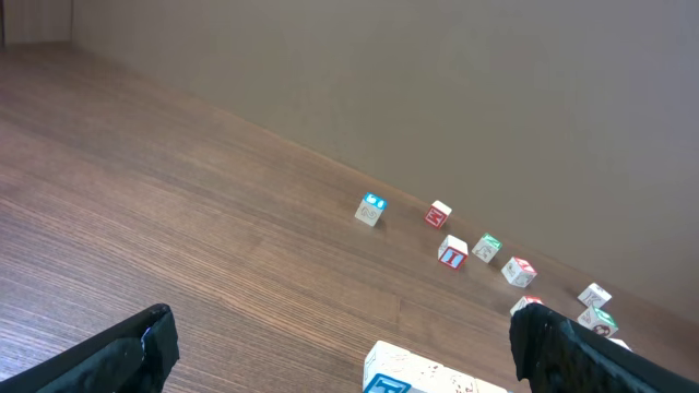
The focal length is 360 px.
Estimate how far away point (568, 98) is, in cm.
53.3
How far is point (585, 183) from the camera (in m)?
0.59
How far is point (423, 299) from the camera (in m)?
0.41
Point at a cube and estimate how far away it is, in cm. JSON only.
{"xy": [518, 271], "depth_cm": 51.1}
